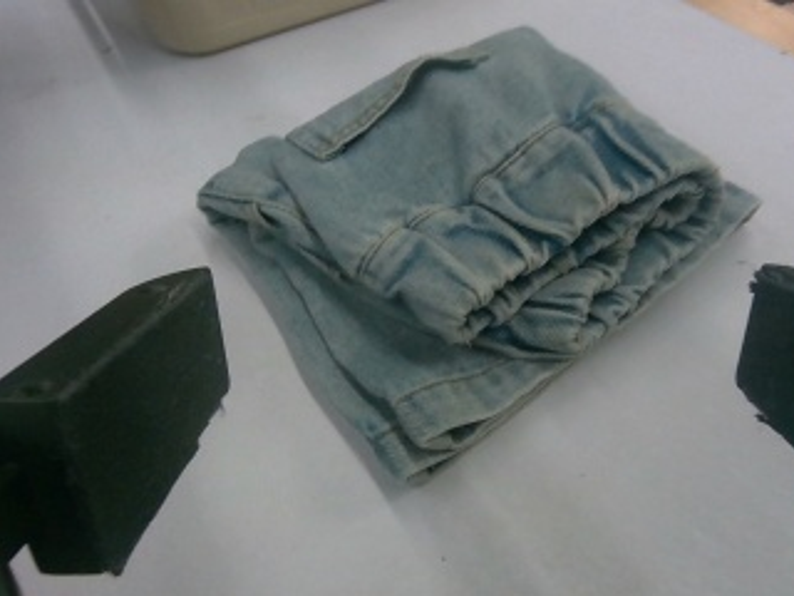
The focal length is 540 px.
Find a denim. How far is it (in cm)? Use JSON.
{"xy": [467, 219], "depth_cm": 20.1}
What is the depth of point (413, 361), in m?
0.19
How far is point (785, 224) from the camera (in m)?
0.26
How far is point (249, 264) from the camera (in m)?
0.23
